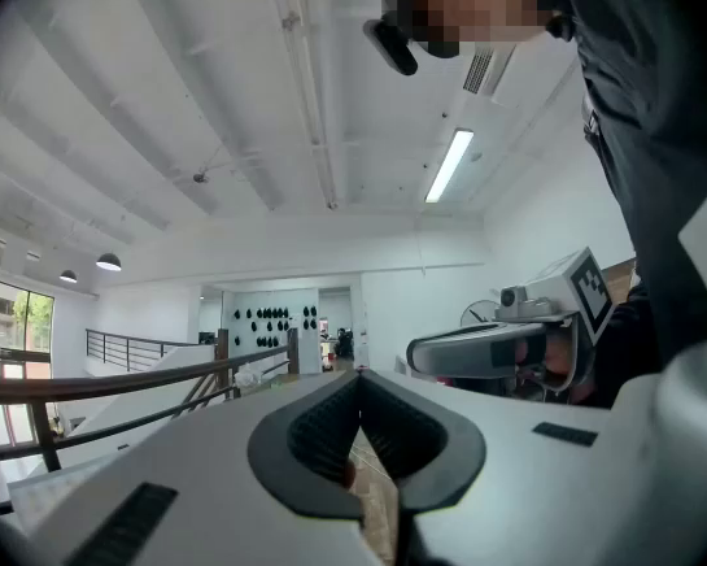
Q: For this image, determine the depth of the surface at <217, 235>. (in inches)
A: 140.7 inches
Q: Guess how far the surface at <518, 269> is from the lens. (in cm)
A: 272.8 centimetres
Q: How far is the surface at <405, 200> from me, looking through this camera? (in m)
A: 3.520 metres
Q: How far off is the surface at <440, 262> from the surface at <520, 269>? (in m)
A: 1.402 metres
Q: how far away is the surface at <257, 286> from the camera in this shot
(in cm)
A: 495.5 centimetres
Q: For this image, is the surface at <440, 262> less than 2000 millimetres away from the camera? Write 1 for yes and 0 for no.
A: 0
